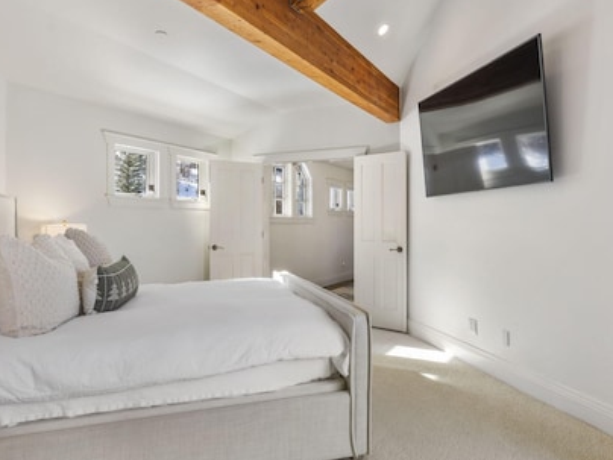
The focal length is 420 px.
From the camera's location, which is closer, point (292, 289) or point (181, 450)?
point (181, 450)

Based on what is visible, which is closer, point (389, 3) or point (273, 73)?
point (389, 3)

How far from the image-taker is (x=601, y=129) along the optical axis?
2162 millimetres

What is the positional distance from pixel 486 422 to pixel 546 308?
811 millimetres

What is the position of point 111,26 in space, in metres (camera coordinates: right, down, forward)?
(-1.46, -1.55, 3.40)

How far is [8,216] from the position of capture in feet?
11.0

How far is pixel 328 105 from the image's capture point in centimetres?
498

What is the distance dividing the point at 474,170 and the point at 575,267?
1.09 metres

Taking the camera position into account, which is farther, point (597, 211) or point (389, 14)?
point (389, 14)

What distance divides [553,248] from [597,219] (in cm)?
34

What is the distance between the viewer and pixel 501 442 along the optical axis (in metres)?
2.06

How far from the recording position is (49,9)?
10.6 feet

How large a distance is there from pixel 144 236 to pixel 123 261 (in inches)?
94.6

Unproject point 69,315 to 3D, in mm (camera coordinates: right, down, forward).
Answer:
(-1061, 388, 2025)

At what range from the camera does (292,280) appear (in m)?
3.09

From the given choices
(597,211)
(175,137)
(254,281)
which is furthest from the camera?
(175,137)

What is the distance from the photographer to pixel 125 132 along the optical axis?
475cm

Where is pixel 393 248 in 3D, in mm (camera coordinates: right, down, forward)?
(944, 195, 4351)

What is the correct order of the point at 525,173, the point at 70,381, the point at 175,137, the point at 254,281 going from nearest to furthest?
1. the point at 70,381
2. the point at 525,173
3. the point at 254,281
4. the point at 175,137

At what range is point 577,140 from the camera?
91.1 inches

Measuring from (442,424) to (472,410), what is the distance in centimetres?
28

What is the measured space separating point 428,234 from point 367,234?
846 millimetres

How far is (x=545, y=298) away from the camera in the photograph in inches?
99.0
